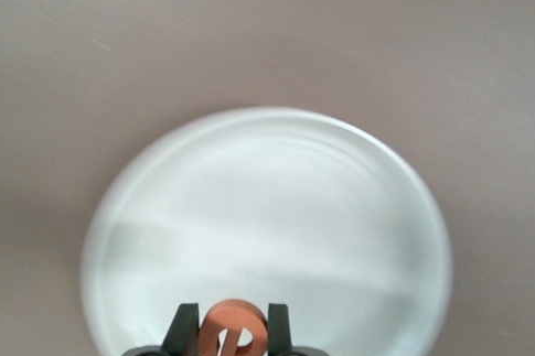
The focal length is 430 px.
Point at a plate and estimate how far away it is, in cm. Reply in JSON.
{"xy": [261, 206], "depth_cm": 24.5}
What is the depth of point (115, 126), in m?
0.236
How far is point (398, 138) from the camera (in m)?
0.249
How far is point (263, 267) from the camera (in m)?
0.253
